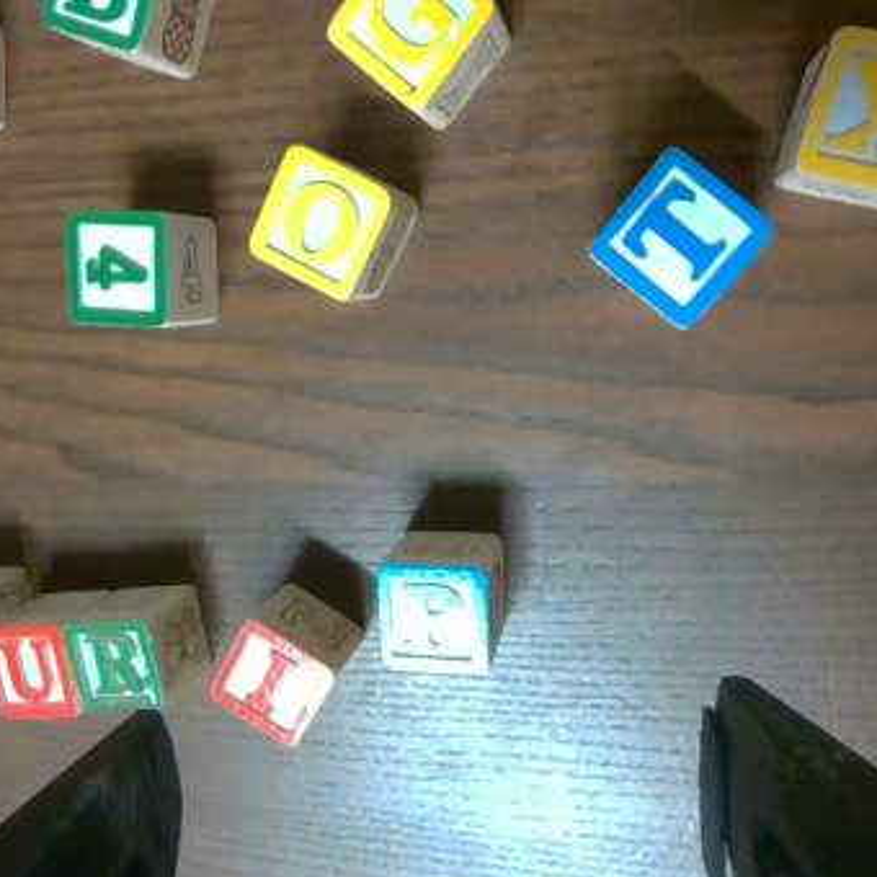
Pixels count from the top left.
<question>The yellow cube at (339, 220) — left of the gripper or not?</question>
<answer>Yes.</answer>
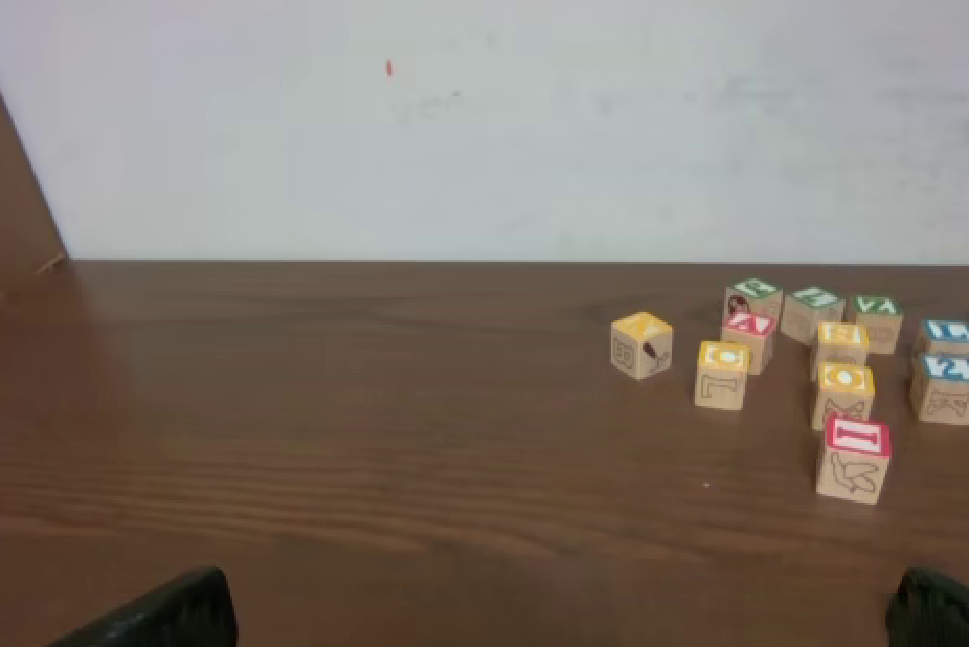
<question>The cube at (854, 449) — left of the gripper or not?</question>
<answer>No.</answer>
